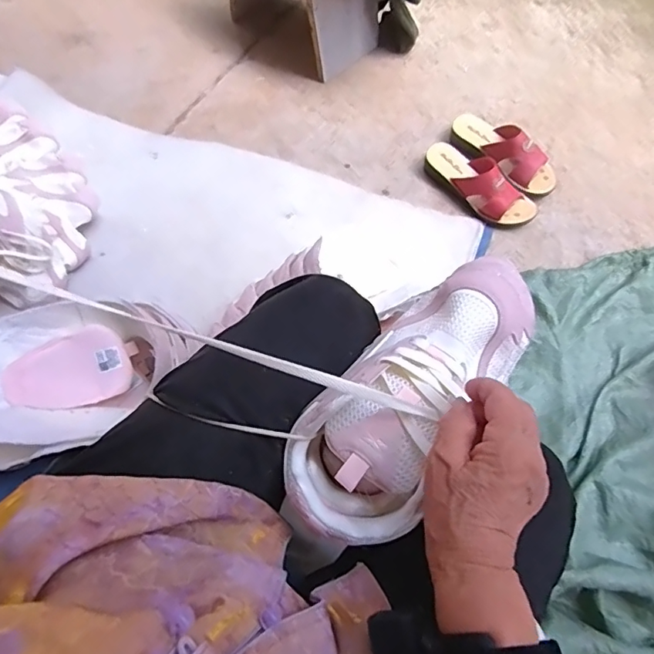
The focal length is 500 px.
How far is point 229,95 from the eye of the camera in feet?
3.432

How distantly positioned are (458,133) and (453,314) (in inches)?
28.40

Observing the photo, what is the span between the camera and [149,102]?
1049 millimetres

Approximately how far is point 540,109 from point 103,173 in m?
0.902

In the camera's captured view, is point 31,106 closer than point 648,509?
No

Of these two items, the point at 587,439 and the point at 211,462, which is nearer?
the point at 211,462

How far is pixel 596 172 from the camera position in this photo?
3.259ft

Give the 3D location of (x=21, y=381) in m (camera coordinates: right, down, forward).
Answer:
(-0.323, 0.058, 0.528)

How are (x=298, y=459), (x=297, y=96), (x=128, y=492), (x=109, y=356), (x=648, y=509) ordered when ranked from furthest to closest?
(x=297, y=96) → (x=648, y=509) → (x=109, y=356) → (x=298, y=459) → (x=128, y=492)

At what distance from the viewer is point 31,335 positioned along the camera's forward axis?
53.9 cm

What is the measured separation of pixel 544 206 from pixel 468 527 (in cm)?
83.6

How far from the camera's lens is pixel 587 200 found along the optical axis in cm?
96.5

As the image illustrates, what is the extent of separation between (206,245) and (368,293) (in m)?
0.379

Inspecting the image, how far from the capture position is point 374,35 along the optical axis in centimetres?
110.0

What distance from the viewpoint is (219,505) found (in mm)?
355

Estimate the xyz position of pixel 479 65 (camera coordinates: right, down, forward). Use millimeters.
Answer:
(342, -588, 1123)

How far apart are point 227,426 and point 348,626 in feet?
0.527

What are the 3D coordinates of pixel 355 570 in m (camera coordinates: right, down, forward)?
(0.021, 0.182, 0.373)

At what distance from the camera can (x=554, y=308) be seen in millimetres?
835

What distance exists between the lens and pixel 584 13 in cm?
121.4

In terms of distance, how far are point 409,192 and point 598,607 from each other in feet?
2.389

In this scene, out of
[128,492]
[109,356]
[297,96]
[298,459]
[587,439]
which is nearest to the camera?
[128,492]

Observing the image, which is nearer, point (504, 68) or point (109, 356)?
point (109, 356)
